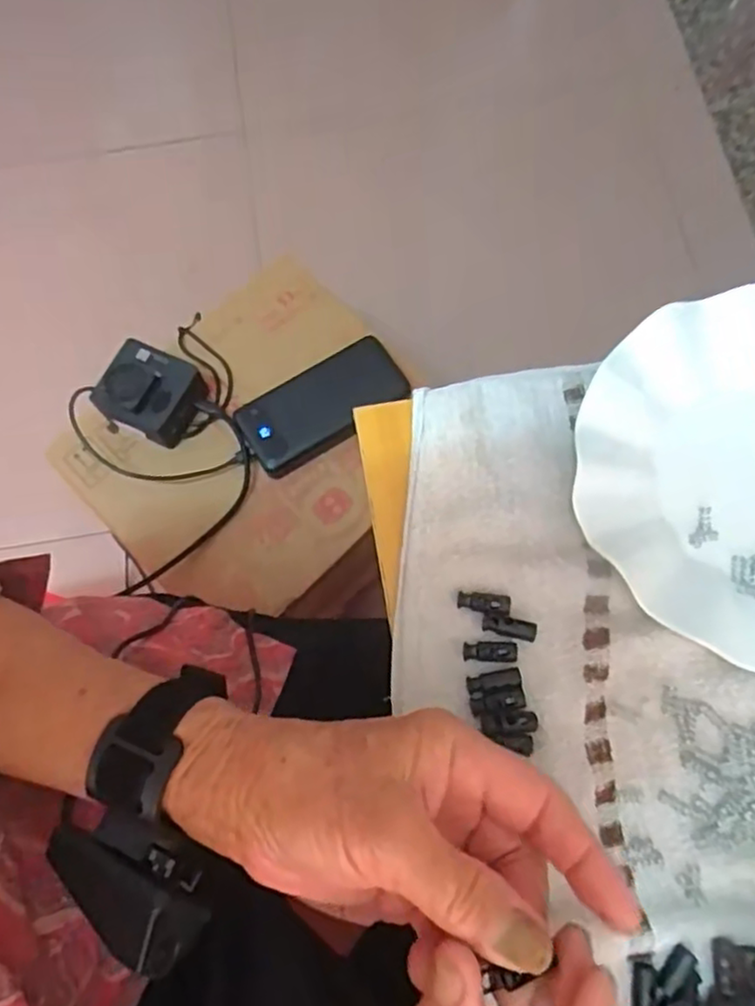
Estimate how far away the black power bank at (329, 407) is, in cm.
64.0
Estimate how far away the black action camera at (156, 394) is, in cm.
63.3
